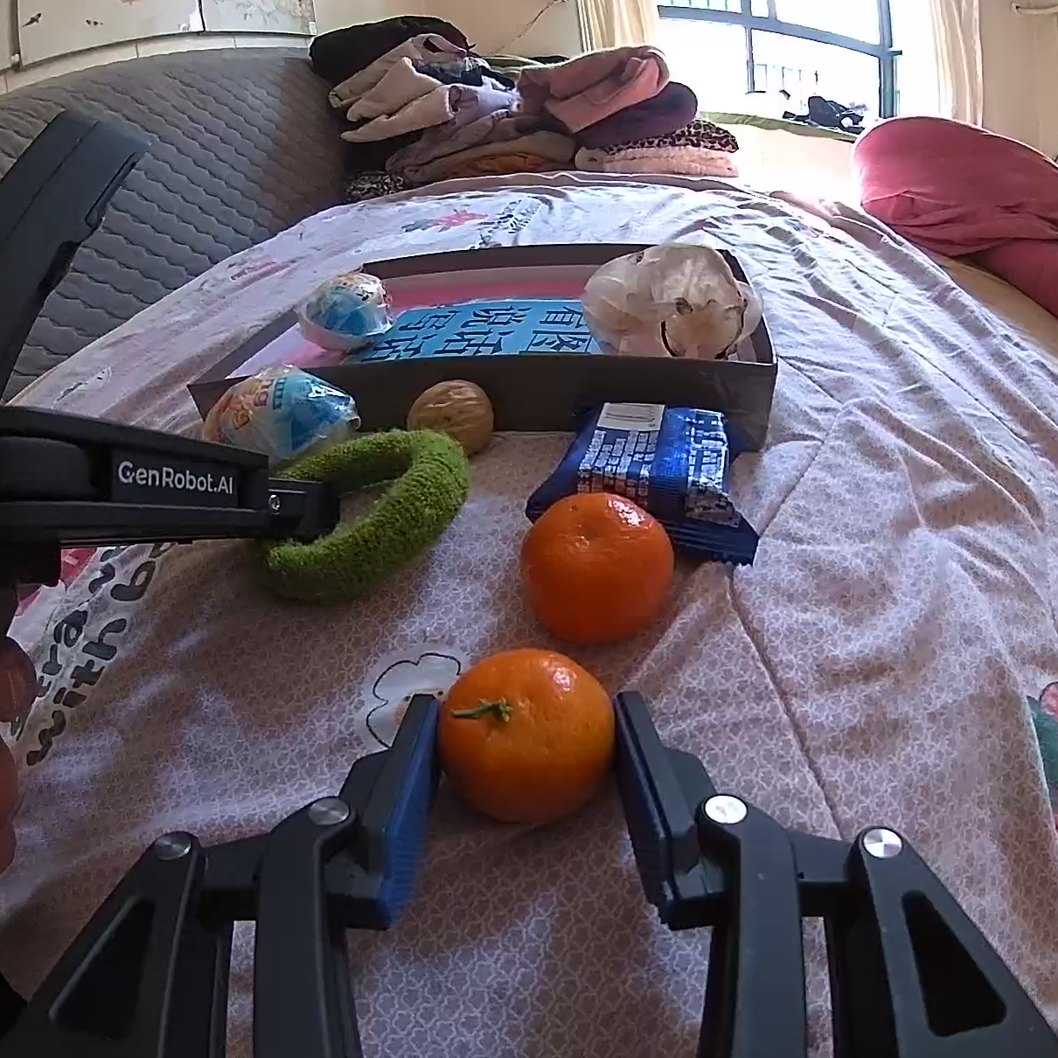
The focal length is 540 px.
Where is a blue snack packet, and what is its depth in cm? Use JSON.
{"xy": [663, 458], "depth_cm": 15.6}
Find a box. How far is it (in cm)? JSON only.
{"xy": [536, 391], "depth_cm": 20.6}
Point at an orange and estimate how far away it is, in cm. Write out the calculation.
Position in the image: (526, 730)
Opposite edges: (437, 735), (614, 735)
Span in pixels = 614 - 437 = 177 px
Actual span ~ 3.6 cm
Distance = focal length * actual span / span in pixels = 540 * 3.6 / 177 = 11.0 cm
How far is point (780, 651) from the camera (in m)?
0.131
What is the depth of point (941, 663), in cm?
11.6
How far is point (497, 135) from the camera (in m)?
0.987
